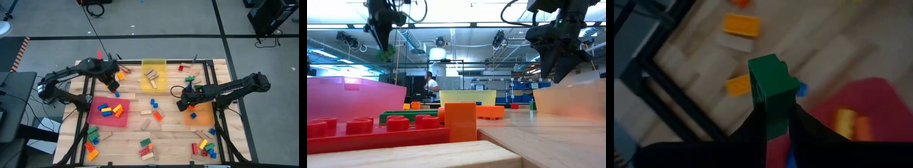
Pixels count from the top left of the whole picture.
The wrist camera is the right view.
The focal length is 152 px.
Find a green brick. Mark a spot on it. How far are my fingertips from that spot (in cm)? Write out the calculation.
Where the fingertips would meet: at (778, 111), depth ≈ 11.0 cm
Green brick: at (773, 94), depth ≈ 8.5 cm
Ahead = object depth − fingertip depth = 8.5 − 11.0 = -2.5 cm
Right of the fingertips ≈ -0.5 cm
Down from the fingertips ≈ -1.4 cm
Straight-line distance = √(ahead² + right² + down²) = √((-2.5)² + (-0.5)² + (-1.4)²) = 2.9 cm
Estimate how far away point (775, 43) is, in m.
0.291
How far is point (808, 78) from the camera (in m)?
0.290
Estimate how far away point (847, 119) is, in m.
0.255
